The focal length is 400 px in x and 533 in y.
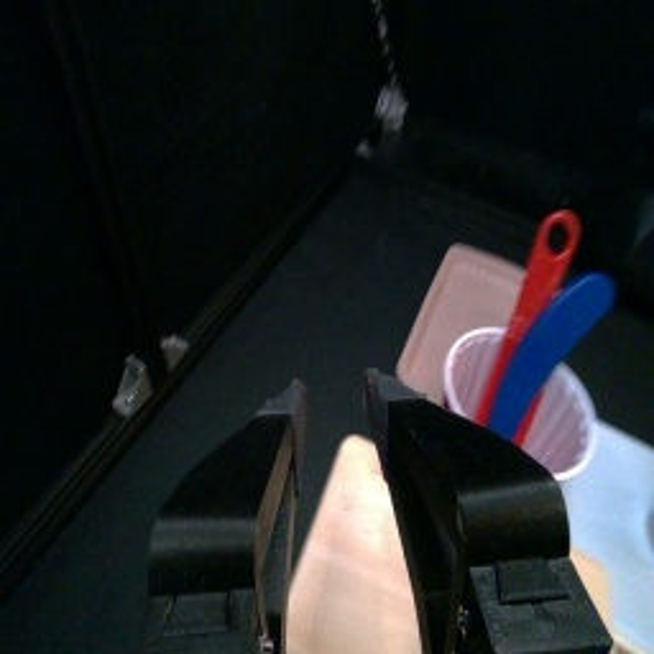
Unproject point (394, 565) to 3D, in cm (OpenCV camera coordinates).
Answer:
(3.6, 9.7, 21.9)

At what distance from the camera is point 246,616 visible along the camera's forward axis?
0.219 ft

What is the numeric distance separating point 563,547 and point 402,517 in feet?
0.157

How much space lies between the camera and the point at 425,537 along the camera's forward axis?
0.108m

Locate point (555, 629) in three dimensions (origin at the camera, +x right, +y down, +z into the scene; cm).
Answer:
(3.7, 3.6, 6.4)

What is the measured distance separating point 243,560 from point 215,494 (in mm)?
12

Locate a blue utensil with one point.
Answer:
(524, 384)

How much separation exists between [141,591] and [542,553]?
0.326 metres

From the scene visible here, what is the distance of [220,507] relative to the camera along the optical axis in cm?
7.4

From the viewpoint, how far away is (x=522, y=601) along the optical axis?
2.65 inches

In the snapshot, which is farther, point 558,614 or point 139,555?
point 139,555

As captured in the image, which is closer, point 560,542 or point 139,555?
point 560,542

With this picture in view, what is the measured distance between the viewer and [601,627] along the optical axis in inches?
2.53

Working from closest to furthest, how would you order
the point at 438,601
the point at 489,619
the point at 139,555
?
the point at 489,619, the point at 438,601, the point at 139,555

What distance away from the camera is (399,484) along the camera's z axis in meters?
0.118

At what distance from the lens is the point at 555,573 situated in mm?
70

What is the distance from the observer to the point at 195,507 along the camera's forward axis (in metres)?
0.074
